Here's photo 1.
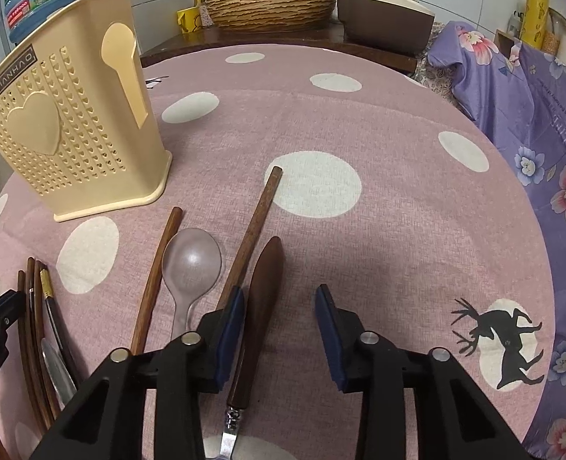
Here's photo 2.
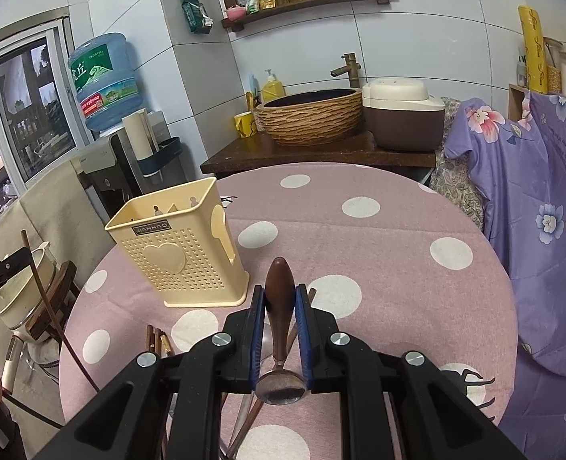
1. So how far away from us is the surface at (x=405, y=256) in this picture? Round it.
I'd say 32 cm.
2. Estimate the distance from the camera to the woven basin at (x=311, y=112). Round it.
Its depth is about 65 cm.
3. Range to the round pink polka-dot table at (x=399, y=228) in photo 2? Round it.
I'd say 36 cm.
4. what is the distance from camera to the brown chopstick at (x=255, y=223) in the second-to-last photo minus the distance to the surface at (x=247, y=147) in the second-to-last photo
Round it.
That's about -5 cm.
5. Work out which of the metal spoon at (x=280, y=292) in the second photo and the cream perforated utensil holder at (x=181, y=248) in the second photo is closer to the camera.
The metal spoon is closest.
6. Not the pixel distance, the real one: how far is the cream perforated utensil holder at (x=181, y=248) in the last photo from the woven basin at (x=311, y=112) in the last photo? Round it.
Roughly 57 cm in a straight line.
